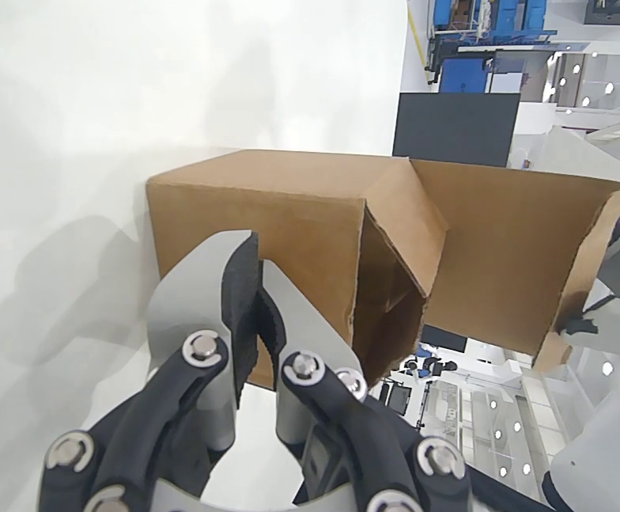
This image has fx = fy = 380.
> Checking: how far is the carton near (266, 210) from my camera right now?
116 mm
> Which of the spot at pixel (20, 102) and the spot at pixel (208, 220) is the camera farther from?
the spot at pixel (208, 220)
> checking depth order, the spot at pixel (361, 30) or the spot at pixel (181, 429) nearer the camera?
the spot at pixel (181, 429)
> checking depth order, the spot at pixel (70, 79) or the spot at pixel (487, 431) nearer the camera?
the spot at pixel (70, 79)
> how far away is the spot at pixel (612, 25) from the camera in this shot
6525 mm
